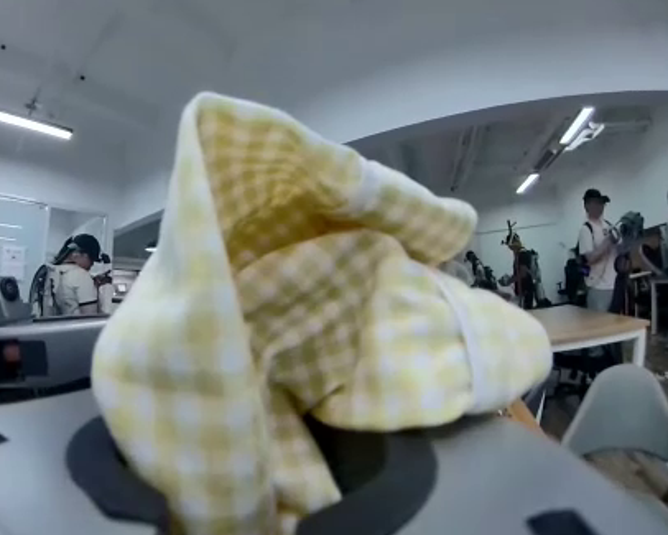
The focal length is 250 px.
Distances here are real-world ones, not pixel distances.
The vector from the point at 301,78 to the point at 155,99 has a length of 204.9 centimeters.
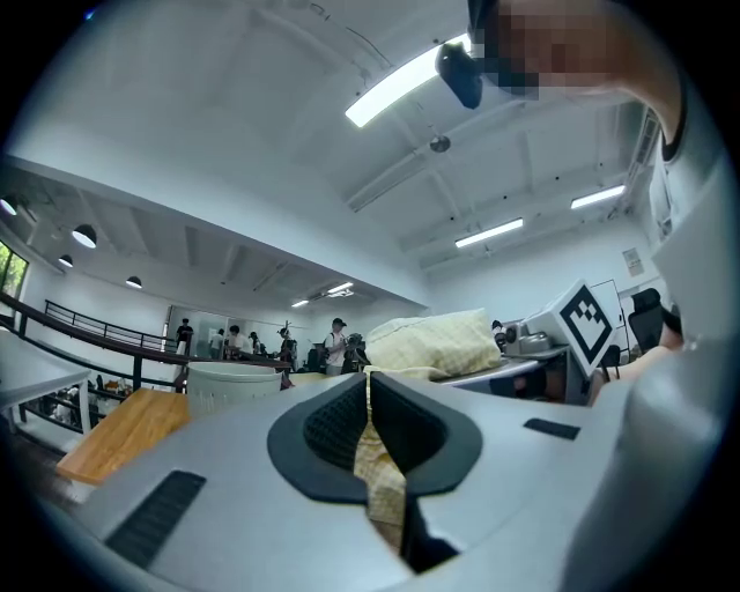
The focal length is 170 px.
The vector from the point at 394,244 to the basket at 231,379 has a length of 345.6 centimeters.
